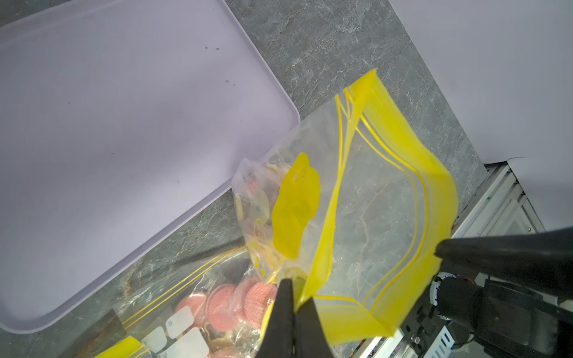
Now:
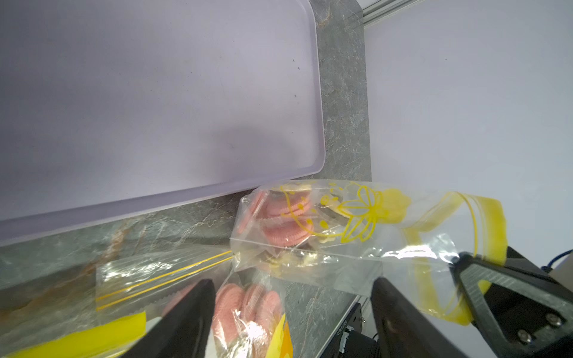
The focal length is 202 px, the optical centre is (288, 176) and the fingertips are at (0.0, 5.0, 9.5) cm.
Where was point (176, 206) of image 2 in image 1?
[152, 248]
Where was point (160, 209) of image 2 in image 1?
[141, 256]
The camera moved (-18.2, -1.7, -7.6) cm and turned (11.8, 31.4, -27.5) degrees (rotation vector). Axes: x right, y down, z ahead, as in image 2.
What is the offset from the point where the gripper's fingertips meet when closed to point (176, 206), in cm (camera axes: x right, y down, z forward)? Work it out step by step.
Same point in image 1: (152, 248)
Lens distortion: small
Without the rotation = (152, 248) rotated by (-11.8, -31.4, 27.5) degrees = (-278, 196)
Shift in x = -278 - 176 = -454 px
Pixels from centre = -278 - 288 = -566 px
Depth = (focal length * move right - pixels from centre * move ahead) / shift = (202 * (-18.2) - (-566) * (-7.6)) / (-454) = (-3676.4 - 4301.6) / (-454) = -7978 / (-454) = 17.6 cm
Right of the camera = (x - centre x) * depth / focal length = (176 - 288) * 17.6 / 202 = -9.8 cm
Down from the camera = (y - centre y) * depth / focal length = (206 - 176) * 17.6 / 202 = 2.6 cm
From the fingertips = (right, down, depth) - fingertips = (-9.8, 2.6, 17.6) - (0.0, 5.0, 9.5) = (-9.8, -2.4, 8.1) cm
Would the fingertips close on that exact spot? no
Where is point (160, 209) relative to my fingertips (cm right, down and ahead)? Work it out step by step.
Same point in image 1: (141, 256)
Lens distortion: small
Without the rotation = (141, 256) rotated by (-11.8, -31.4, 27.5) degrees = (-361, 202)
Shift in x = -361 - 160 = -521 px
Pixels from centre = -361 - 288 = -649 px
Depth = (focal length * move right - pixels from centre * move ahead) / shift = (202 * (-18.2) - (-649) * (-7.6)) / (-521) = (-3676.4 - 4932.4) / (-521) = -8608.8 / (-521) = 16.5 cm
Right of the camera = (x - centre x) * depth / focal length = (160 - 288) * 16.5 / 202 = -10.5 cm
Down from the camera = (y - centre y) * depth / focal length = (209 - 176) * 16.5 / 202 = 2.7 cm
From the fingertips = (right, down, depth) - fingertips = (-10.5, 2.7, 16.5) - (0.0, 5.0, 9.5) = (-10.5, -2.3, 7.0) cm
Would the fingertips close on that exact spot? no
